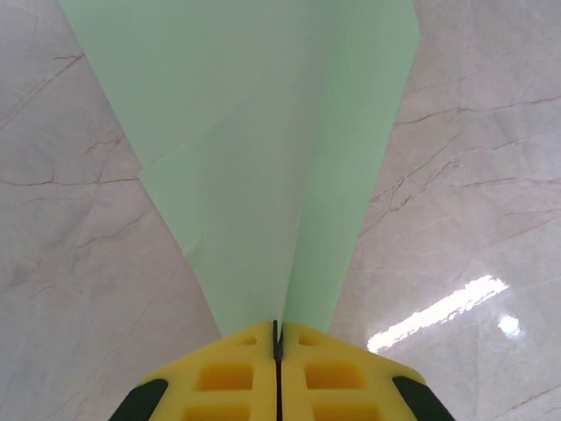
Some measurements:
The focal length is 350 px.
**Question:** What's the spatial distance between the folded green paper at pixel 263,132 and point 78,392? Use inches. Use a full sentence.
**Answer:** The real-world distance between the folded green paper at pixel 263,132 and point 78,392 is approximately 4.0 inches.

**Question:** What's the depth to the folded green paper at pixel 263,132? Use inches. Use a full sentence.
**Answer:** The photo places the folded green paper at pixel 263,132 at a depth of 4.3 inches.

**Question:** Is point 315,336 or point 557,229 the nearer one? Use a full sentence.
**Answer:** Comparing how far point 315,336 and point 557,229 are from the camera, the nearer is point 315,336.

**Question:** How far back from the lens is point 16,346? Use inches. Use a full sentence.
**Answer:** Along the camera's viewing axis, point 16,346 is 4.2 inches out.

**Question:** depth of point 223,329
Use inches. Use a full sentence.
**Answer:** From the lens, point 223,329 is about 4.2 inches away.

**Question:** What's the depth to point 78,392? Use inches. Use a full sentence.
**Answer:** Seen from the camera, point 78,392 lies at a depth of 4.2 inches.

**Question:** Find the real distance, not the image one, between point 53,292 and point 557,229. Use inches. Use a full sentence.
**Answer:** A straight line from point 53,292 to point 557,229 would be 6.3 inches long.

